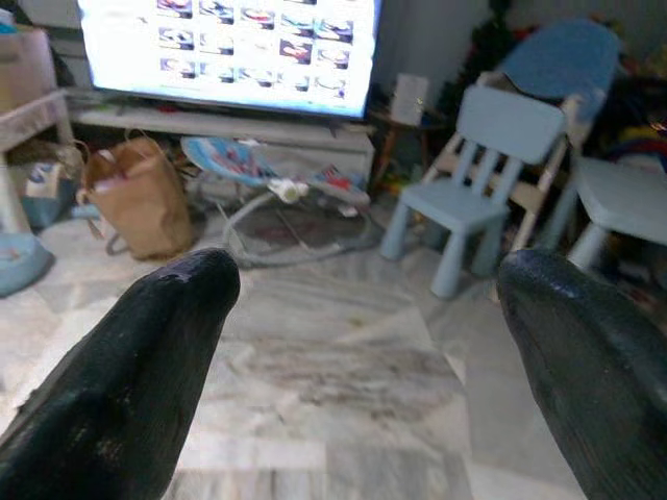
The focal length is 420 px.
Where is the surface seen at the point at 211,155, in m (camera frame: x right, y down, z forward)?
(-0.399, -0.296, 1.395)

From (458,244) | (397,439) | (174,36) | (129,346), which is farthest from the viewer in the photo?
(174,36)

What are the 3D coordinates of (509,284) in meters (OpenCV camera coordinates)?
(0.040, 0.009, 0.095)

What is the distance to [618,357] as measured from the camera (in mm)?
63

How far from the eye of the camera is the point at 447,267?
139.9cm

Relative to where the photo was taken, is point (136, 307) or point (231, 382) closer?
point (136, 307)

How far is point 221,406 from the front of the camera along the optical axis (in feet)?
3.231

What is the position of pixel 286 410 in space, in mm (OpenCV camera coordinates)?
(-108, 391, 994)

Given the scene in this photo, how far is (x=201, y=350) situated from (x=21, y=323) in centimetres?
131.9

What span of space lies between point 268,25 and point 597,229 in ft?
4.614

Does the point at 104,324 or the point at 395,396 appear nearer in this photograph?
the point at 104,324

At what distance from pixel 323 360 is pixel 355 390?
0.122m

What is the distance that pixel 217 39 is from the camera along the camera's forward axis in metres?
1.706

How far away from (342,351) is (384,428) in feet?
0.814

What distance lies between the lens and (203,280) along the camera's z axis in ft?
0.270

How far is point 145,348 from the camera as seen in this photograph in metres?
0.063

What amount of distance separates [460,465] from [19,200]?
4.905 feet

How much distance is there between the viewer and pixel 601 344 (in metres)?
0.066

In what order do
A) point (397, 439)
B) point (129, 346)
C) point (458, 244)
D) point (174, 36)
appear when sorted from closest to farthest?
point (129, 346), point (397, 439), point (458, 244), point (174, 36)

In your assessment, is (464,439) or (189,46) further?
(189,46)

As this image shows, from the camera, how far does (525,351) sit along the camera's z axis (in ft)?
0.296

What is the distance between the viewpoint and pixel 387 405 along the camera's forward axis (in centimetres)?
104.3

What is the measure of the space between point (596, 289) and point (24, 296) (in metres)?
1.467
